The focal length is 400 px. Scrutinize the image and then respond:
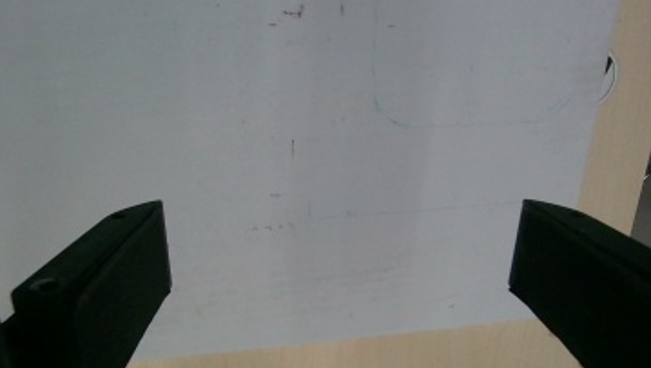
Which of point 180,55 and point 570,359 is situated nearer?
point 180,55

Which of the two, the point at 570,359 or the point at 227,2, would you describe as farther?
the point at 570,359

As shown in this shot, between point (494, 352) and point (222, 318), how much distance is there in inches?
11.86

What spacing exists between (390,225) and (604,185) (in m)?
0.236

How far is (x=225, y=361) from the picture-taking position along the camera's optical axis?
368mm

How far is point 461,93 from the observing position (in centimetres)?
32.5

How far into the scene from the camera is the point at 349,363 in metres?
0.399

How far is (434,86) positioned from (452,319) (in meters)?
0.225

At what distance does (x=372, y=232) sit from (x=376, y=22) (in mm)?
168

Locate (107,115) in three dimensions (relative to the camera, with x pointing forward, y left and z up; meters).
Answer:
(0.272, 0.155, 0.049)

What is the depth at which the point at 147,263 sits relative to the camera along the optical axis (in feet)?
0.267

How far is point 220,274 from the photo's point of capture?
1.062ft

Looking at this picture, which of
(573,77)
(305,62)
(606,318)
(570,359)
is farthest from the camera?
(570,359)

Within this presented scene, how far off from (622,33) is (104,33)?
427 millimetres

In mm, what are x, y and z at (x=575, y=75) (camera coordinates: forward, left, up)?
(345, -210, 91)

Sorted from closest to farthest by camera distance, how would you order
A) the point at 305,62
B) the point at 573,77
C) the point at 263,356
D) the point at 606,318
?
the point at 606,318 → the point at 305,62 → the point at 573,77 → the point at 263,356

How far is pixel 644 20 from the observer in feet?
1.210

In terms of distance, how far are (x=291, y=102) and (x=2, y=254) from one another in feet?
0.813

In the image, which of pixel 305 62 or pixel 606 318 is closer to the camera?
pixel 606 318

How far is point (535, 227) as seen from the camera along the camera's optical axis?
0.312ft

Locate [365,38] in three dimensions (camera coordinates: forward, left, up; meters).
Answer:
(0.297, -0.029, 0.107)

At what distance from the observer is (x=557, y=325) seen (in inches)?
3.49

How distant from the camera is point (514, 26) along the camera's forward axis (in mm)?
320
